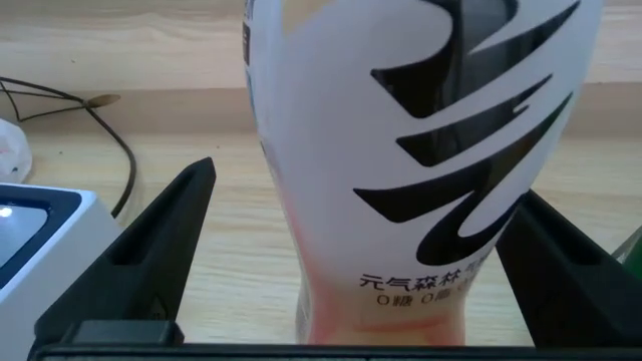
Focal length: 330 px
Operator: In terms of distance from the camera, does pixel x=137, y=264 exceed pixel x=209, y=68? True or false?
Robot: False
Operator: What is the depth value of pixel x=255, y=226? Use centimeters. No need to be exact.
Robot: About 25 centimeters
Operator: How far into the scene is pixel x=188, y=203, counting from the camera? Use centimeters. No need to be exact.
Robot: About 10 centimeters
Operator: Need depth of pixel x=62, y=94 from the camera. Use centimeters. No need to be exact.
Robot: About 47 centimeters
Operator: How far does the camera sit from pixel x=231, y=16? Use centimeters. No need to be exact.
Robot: About 42 centimeters
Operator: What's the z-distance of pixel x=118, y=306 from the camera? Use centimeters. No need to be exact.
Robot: About 6 centimeters
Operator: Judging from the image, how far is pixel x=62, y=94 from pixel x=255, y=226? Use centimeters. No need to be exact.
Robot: About 42 centimeters
